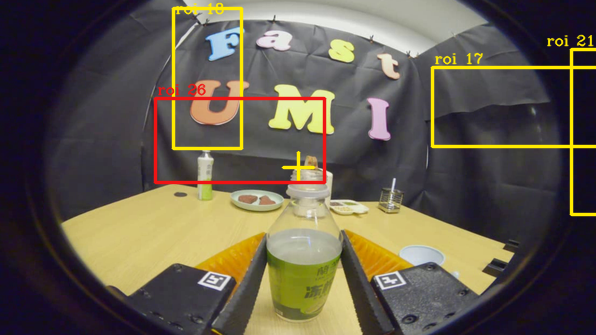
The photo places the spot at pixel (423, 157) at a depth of nine hundred eighty-two millimetres.
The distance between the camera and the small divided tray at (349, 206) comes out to six hundred forty-nine millimetres.
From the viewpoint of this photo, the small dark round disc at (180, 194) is five hundred fifty-four millimetres away.
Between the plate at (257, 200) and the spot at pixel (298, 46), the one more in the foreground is the plate at (257, 200).
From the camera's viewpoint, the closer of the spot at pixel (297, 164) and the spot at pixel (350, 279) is the spot at pixel (350, 279).
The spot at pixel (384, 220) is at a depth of five hundred twenty-two millimetres.
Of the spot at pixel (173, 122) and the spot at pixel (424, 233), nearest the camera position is the spot at pixel (424, 233).
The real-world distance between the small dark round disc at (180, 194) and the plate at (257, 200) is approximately three hundred fifteen millimetres.
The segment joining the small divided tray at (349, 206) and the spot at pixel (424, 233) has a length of three hundred twenty-eight millimetres.
